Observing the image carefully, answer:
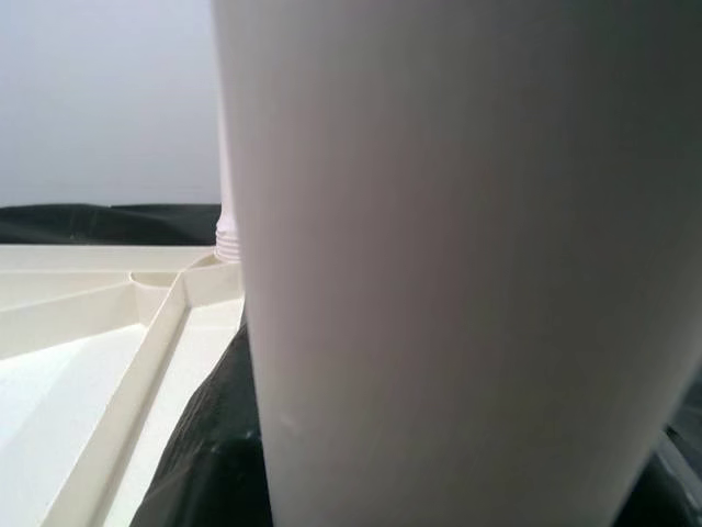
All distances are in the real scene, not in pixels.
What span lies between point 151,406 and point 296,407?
0.224 metres

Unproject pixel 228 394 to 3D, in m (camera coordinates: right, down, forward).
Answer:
(-0.019, 0.022, 0.068)

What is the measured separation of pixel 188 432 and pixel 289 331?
0.022 metres

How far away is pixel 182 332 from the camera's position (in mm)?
330

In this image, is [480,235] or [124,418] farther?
[124,418]

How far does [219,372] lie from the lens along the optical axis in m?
0.073

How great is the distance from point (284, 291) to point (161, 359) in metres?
0.267

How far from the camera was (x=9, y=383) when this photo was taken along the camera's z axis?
273mm

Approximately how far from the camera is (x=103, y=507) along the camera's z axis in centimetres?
18.9

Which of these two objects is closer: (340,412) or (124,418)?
(340,412)

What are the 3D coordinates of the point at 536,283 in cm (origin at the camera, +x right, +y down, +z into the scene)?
(2.2, 0.3, 5.1)

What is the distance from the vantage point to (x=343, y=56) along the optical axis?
4.6cm

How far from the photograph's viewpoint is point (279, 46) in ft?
0.161

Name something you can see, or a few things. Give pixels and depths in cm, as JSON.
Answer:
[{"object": "leg", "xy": [461, 273], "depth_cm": 5.1}]

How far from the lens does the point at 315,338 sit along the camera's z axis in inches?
2.33

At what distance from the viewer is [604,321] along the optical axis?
0.174ft

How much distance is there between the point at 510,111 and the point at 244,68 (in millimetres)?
31

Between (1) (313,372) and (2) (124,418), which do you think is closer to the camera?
(1) (313,372)
